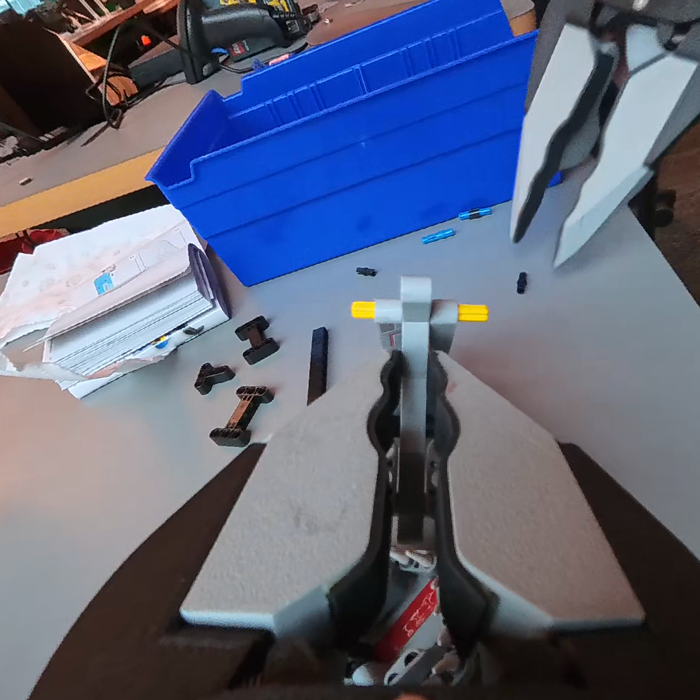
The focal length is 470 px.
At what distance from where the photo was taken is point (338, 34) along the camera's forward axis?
61.2 cm

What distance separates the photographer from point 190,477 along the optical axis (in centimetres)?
27.5

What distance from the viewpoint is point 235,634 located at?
0.062 meters

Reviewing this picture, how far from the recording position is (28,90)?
822mm

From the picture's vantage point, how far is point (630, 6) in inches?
7.99

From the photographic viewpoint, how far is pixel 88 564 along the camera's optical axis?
25.7cm

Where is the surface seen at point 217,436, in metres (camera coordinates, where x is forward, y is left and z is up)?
(0.277, 0.073, -0.052)

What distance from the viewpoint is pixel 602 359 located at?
218 millimetres

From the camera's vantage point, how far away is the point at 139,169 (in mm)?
586

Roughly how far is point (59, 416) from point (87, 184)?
334mm

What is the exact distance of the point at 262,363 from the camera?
1.075 feet

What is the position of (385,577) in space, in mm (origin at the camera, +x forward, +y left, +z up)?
(77, -6, -40)

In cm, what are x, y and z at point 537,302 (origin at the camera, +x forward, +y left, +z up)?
(26.6, -11.1, 2.7)
